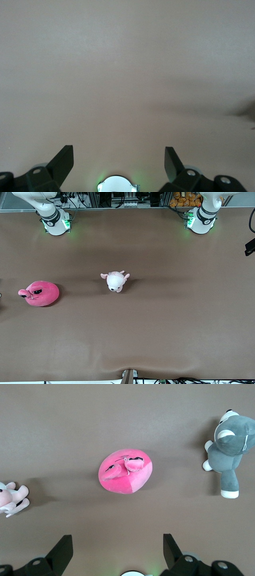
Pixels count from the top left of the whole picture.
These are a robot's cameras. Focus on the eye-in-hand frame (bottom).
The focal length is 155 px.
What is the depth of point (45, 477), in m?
0.620
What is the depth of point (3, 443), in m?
0.596
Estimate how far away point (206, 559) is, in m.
0.676
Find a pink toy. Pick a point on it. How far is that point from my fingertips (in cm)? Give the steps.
Where the fingertips would meet: at (118, 536), depth ~ 16.4 cm
Pink toy: at (125, 472), depth ~ 44.3 cm
Forward = object depth - fingertip depth = 44.3 - 16.4 = 27.9 cm
Right of the fingertips ~ 0.3 cm
Down from the fingertips ~ -8.4 cm
Distance = sqrt(forward**2 + right**2 + down**2) = sqrt(27.9**2 + 0.3**2 + (-8.4)**2) = 29.1 cm
